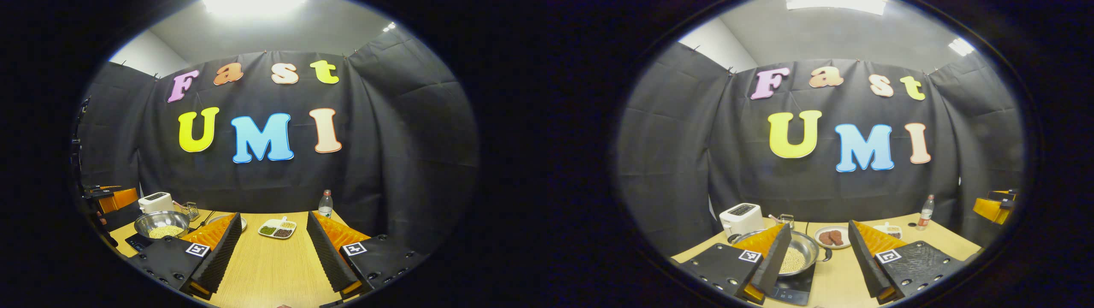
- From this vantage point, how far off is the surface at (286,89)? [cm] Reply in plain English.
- The camera is separated from the surface at (286,89) by 79.9 centimeters.
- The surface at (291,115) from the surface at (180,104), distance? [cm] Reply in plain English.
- As the crow flies, the surface at (291,115) to the surface at (180,104) is 84.7 centimeters.
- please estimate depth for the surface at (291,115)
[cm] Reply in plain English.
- The surface at (291,115) sits 78.9 centimeters from the camera.
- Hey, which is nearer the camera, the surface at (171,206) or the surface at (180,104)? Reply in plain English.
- Of the surface at (171,206) and the surface at (180,104), nearest the camera position is the surface at (171,206).
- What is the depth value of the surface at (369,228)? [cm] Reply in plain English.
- The camera sees the surface at (369,228) at a depth of 66.3 centimeters.
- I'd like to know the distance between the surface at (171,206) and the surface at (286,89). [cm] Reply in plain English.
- In the real scene, the surface at (171,206) and the surface at (286,89) are separated by 111.0 centimeters, point to point.
